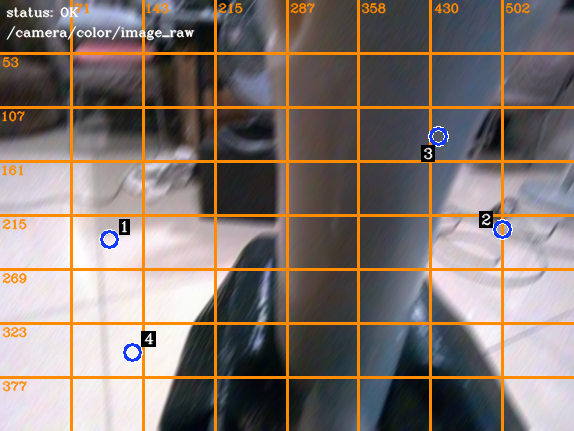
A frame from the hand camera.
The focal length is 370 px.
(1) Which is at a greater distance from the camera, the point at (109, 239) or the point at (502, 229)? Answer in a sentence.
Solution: The point at (502, 229), it's more distant.
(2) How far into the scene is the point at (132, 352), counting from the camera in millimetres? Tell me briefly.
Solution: 830 mm or so.
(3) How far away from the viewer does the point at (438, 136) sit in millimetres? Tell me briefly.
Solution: Depth: 50 mm.
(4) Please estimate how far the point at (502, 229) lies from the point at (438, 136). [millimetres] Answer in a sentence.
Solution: That's roughly 1554 mm.
